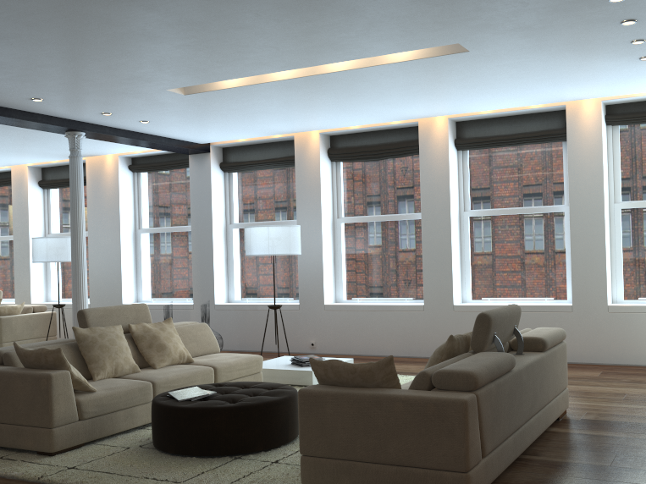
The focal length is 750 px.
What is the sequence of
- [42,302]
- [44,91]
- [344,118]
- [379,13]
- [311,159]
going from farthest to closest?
[42,302]
[311,159]
[344,118]
[44,91]
[379,13]

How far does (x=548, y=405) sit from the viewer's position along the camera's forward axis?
5322 millimetres

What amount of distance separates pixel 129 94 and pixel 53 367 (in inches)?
127

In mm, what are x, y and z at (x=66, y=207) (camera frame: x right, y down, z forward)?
(-4358, -582, 13052)

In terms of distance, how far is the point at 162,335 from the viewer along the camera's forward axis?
685cm

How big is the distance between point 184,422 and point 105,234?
7636 mm

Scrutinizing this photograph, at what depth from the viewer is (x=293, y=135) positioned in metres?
10.4

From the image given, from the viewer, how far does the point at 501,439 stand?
4271mm

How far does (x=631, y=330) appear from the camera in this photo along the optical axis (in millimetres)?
8213

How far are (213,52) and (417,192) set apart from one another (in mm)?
4420

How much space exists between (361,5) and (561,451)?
324 centimetres

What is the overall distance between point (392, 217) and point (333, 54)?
4058 millimetres

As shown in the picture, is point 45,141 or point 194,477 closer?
point 194,477

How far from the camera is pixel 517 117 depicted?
9.14m

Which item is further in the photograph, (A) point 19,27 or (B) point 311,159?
(B) point 311,159

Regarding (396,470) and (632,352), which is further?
(632,352)

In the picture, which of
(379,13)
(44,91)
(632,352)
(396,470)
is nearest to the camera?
(396,470)

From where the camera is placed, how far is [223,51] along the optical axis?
20.0ft

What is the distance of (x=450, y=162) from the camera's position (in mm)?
9320

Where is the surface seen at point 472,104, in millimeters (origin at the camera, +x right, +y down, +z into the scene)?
(1696, -1557, 8433)

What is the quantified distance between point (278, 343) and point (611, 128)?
17.0 ft

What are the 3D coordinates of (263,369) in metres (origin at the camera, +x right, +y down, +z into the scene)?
(-0.61, 1.32, 7.81)

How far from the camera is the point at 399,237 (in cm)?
997
